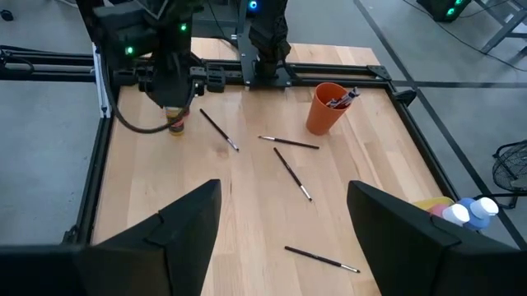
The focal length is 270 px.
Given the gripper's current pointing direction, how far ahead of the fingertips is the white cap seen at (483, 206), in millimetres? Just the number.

251

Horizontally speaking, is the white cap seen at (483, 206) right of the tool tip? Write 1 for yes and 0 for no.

1

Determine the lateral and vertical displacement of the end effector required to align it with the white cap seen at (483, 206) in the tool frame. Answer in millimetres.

right: 327, down: 174

